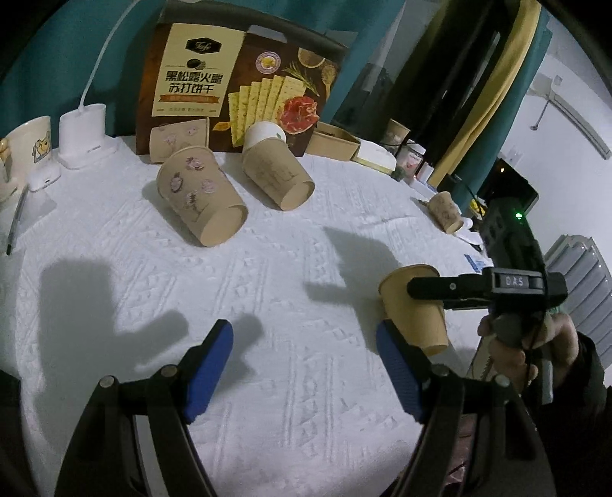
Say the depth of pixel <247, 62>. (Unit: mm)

253 mm or so.

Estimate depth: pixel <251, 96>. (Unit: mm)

Estimated at 306 mm.

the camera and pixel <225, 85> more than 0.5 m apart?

Nope.

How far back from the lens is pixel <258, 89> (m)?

0.300 m or so.

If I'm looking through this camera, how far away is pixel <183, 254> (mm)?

About 200 mm.

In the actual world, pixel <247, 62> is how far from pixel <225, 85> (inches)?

Estimated: 2.0 in.

